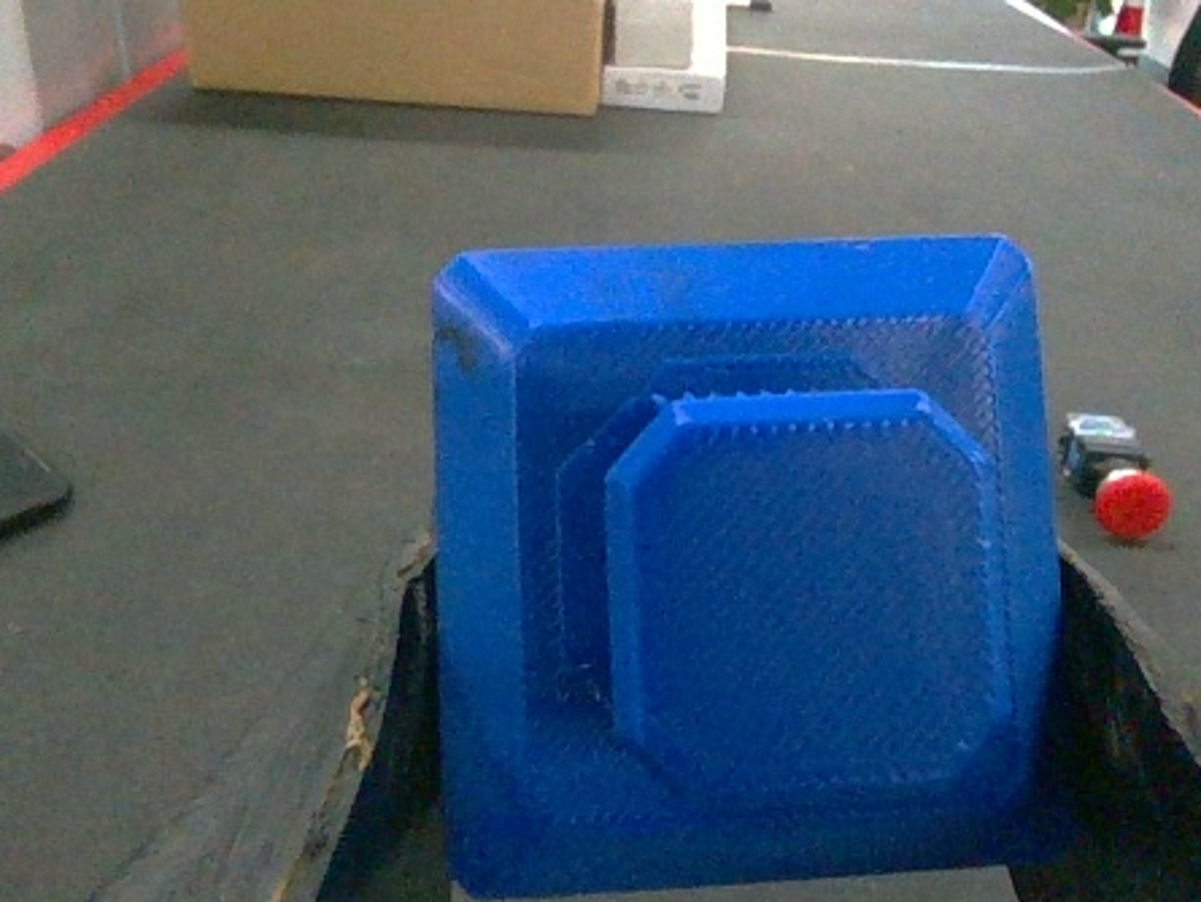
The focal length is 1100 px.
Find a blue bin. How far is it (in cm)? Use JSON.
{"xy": [748, 533], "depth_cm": 7.0}
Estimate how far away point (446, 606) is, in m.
0.077
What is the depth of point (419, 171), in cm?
104.5
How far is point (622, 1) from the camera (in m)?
1.221
